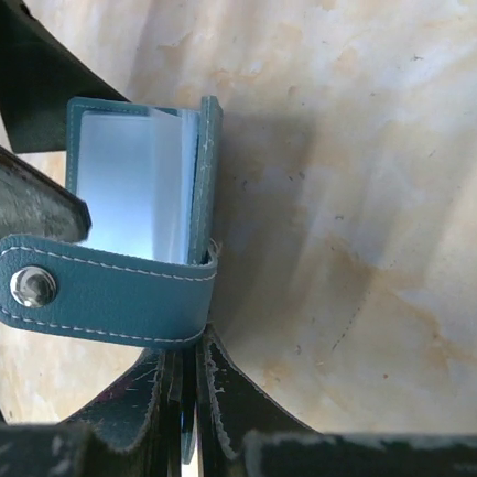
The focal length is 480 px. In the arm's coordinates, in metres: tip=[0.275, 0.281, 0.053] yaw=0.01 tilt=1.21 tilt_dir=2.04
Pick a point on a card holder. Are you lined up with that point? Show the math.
Card holder: at (115, 289)
Going straight down, the gripper lands at: (273, 332)
Offset right in the picture ≈ 0.020 m, after correcting for the viewing angle (in raw pixels, the point is left of the landing spot)
Offset up in the picture ≈ 0.011 m
Picture right, in the arm's axes = (cos(yaw), sin(yaw)) = (cos(0.01), sin(0.01)) = (1.000, 0.010)
Picture up, in the arm's axes = (-sin(yaw), cos(yaw)) = (-0.010, 1.000)
Move = offset right · picture right + offset up · picture up = 0.020 · (1.000, 0.010) + 0.011 · (-0.010, 1.000) = (0.020, 0.011) m
Target = tip + move = (0.275, 0.281) + (0.020, 0.011) = (0.295, 0.292) m
Distance to move = √(0.020² + 0.011²) = 0.023 m
Lined up (within 0.02 m)? 0.023 ≥ 0.02, so no
